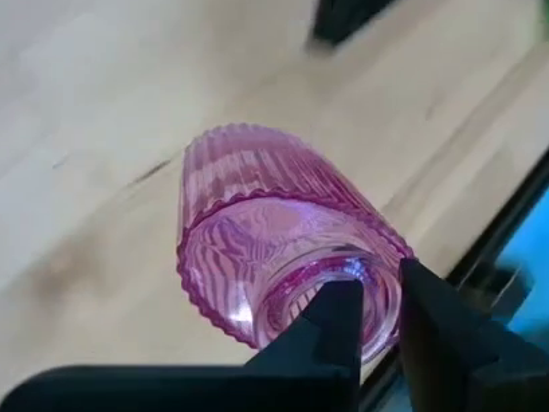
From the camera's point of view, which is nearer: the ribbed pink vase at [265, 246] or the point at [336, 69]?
The ribbed pink vase at [265, 246] is the nearer one.
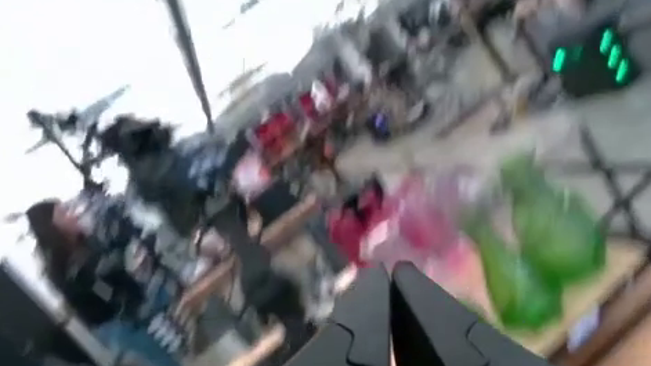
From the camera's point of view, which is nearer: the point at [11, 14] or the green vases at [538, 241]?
The green vases at [538, 241] is the nearer one.
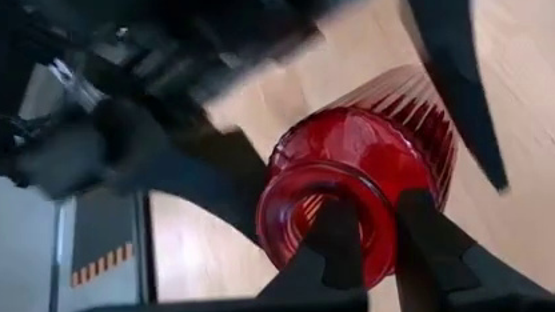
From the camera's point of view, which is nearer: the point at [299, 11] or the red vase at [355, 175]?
The red vase at [355, 175] is the nearer one.
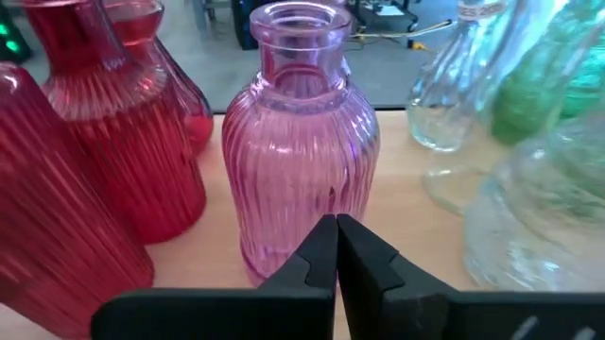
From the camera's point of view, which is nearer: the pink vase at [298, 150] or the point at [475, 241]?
The pink vase at [298, 150] is the nearer one.
